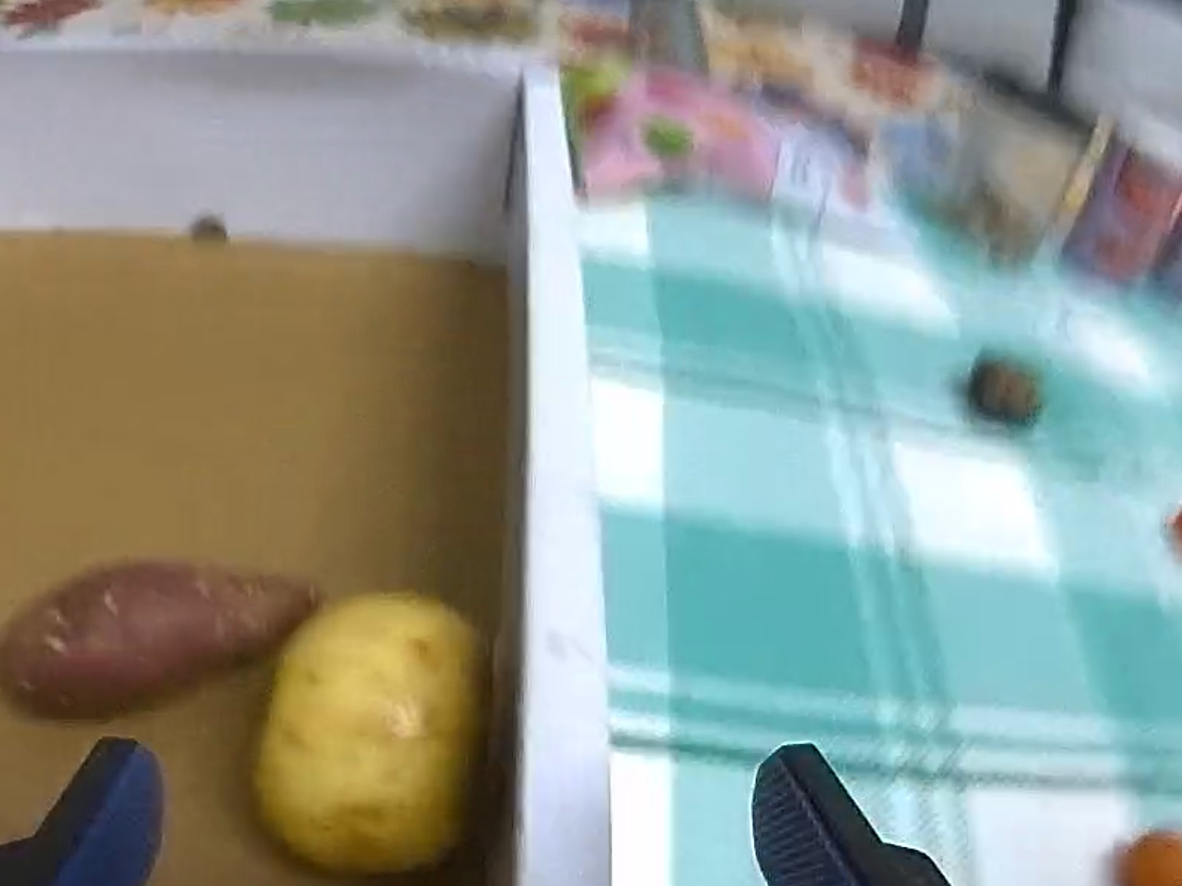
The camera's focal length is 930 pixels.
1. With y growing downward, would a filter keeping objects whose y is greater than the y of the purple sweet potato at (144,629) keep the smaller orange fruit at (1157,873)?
Yes.
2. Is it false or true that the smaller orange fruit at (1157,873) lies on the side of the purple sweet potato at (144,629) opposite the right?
False.
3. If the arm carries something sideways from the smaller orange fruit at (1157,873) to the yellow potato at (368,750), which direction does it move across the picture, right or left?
Left.
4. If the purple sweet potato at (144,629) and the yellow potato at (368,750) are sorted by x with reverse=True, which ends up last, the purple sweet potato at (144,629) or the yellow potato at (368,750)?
The purple sweet potato.
